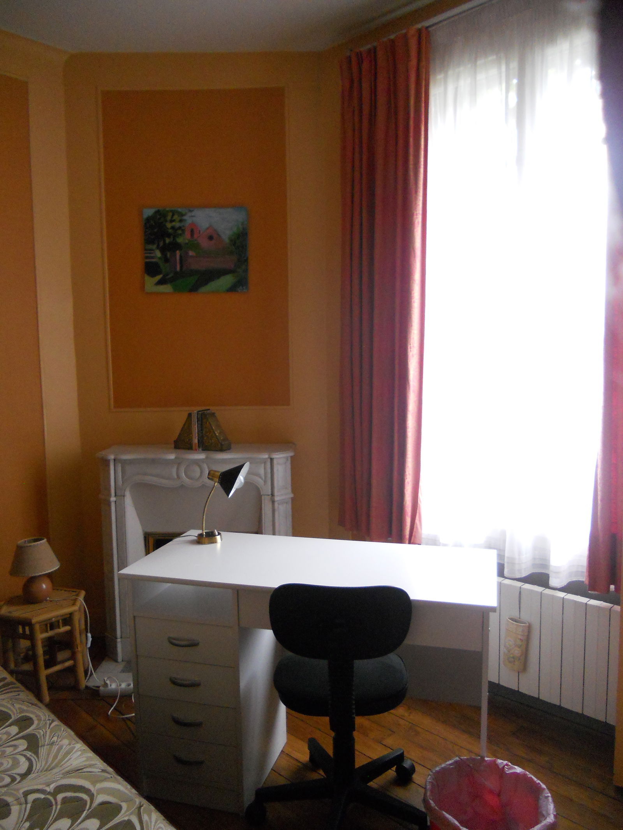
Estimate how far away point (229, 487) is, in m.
2.29
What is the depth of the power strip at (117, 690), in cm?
277.8
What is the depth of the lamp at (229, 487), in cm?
235.7
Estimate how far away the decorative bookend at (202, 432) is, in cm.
303.6
